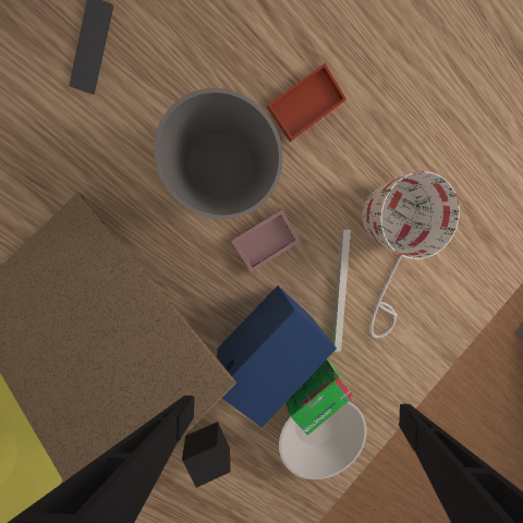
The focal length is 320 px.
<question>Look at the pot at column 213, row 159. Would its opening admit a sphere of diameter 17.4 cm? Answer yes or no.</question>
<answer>no</answer>
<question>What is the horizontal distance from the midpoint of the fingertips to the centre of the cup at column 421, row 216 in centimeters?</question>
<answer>19.8</answer>
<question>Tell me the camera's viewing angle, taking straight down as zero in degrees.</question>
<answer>12</answer>
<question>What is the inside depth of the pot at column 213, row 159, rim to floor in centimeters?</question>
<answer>8.6</answer>
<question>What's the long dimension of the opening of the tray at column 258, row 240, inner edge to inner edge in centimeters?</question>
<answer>6.1</answer>
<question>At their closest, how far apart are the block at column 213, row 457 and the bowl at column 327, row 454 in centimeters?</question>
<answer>6.2</answer>
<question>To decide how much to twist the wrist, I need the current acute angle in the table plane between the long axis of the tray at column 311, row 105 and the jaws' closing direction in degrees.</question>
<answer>38</answer>
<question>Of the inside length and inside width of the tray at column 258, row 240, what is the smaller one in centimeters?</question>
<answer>3.6</answer>
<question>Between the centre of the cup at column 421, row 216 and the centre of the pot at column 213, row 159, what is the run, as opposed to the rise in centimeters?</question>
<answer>21.7</answer>
